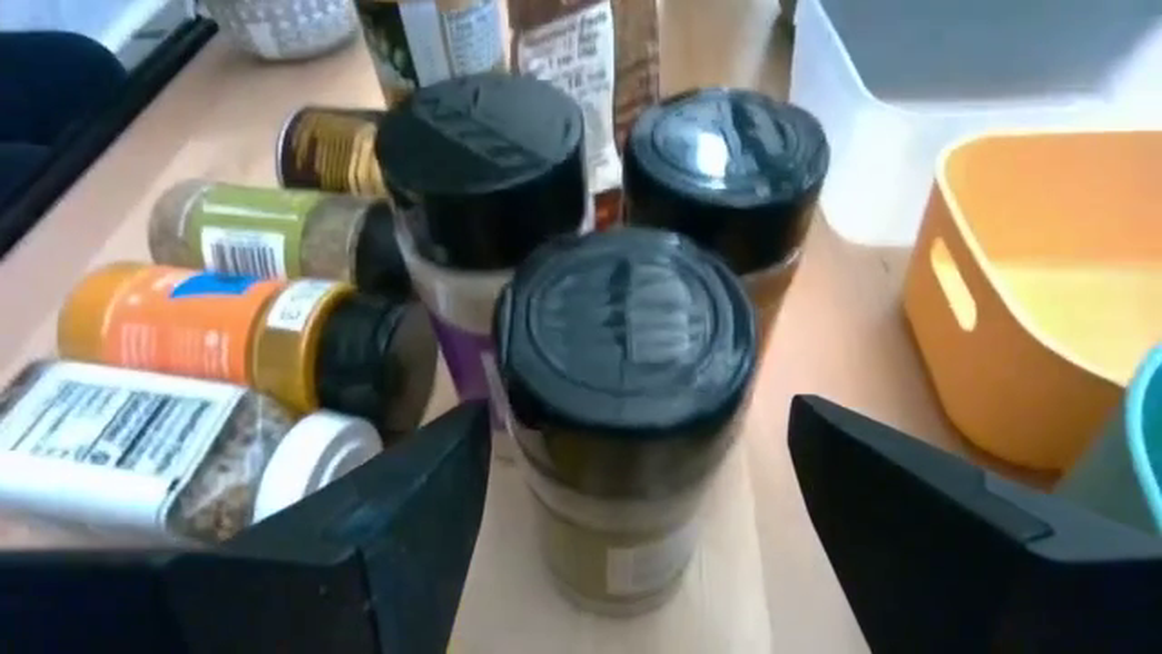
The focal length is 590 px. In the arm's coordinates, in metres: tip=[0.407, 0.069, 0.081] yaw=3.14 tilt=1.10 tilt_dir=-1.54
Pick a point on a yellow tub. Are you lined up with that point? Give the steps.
Yellow tub: at (1035, 271)
Where the gripper would land, going straight down: (635, 429)
Error right in the picture ~ 0.166 m
Error up in the picture ~ 0.112 m
Picture right, in the arm's axes = (cos(yaw), sin(yaw)) = (cos(3.14), sin(3.14)) = (-1.000, 0.002)
Picture up, in the arm's axes = (-sin(yaw), cos(yaw)) = (-0.002, -1.000)
Move = error right * picture right + error up * picture up = 0.166 * (-1.000, 0.002) + 0.112 * (-0.002, -1.000) = (-0.166, -0.112) m
New position = tip + move = (0.407, 0.069) + (-0.166, -0.112) = (0.241, -0.043) m
Length of the move = sqrt((-0.166)**2 + (-0.112)**2) = 0.200 m
Lined up (within 0.02 m)? 0.200 >= 0.02, so no
